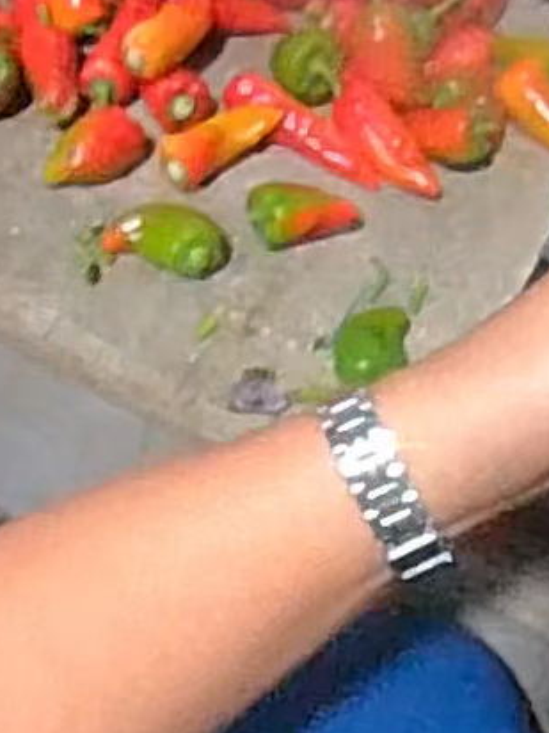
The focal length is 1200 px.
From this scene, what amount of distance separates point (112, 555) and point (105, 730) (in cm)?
4.1

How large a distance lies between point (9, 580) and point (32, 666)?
0.021 metres

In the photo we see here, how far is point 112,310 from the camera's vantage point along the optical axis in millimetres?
653

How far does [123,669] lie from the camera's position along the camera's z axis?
0.957ft

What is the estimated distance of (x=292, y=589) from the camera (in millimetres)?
298

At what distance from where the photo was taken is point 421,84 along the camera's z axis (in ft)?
2.411

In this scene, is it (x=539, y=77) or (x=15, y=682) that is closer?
(x=15, y=682)

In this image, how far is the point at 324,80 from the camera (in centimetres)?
72.8

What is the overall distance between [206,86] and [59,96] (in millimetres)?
95

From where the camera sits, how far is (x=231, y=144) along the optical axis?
0.707m

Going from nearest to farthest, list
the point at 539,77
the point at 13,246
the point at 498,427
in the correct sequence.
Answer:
the point at 498,427, the point at 13,246, the point at 539,77

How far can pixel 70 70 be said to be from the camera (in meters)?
0.708

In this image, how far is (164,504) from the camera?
30.0cm

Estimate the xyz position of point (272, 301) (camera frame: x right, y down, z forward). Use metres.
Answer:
(-0.001, -0.036, 0.672)

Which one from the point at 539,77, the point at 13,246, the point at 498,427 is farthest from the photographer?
the point at 539,77

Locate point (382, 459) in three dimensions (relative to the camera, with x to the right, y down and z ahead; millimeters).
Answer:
(25, 22, 290)

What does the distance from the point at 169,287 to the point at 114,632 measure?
1.285ft

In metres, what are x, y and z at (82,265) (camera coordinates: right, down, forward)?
(-0.107, -0.056, 0.664)

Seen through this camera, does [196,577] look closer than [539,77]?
Yes

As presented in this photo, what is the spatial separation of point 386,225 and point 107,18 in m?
0.218

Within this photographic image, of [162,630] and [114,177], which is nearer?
[162,630]

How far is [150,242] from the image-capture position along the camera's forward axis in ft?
2.156

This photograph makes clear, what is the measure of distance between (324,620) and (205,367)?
34.3cm
